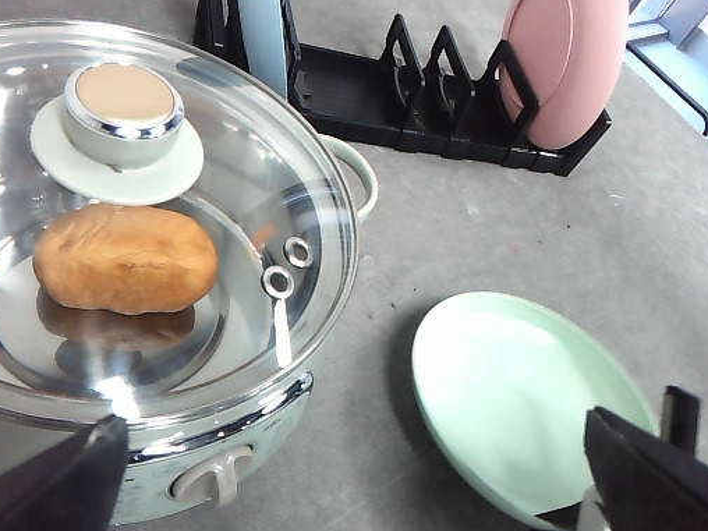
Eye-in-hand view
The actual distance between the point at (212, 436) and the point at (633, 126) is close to 75.5 centimetres.
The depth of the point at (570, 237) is 64.2 centimetres.
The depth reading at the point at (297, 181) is 37.0 centimetres.
